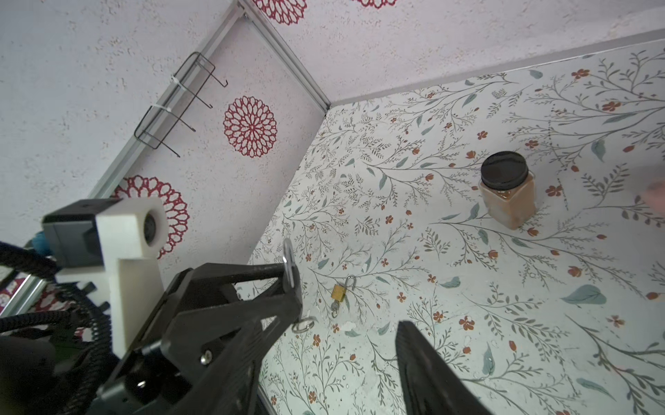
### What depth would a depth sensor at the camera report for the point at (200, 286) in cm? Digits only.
18.4

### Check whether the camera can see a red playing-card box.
no

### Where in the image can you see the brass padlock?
(338, 292)

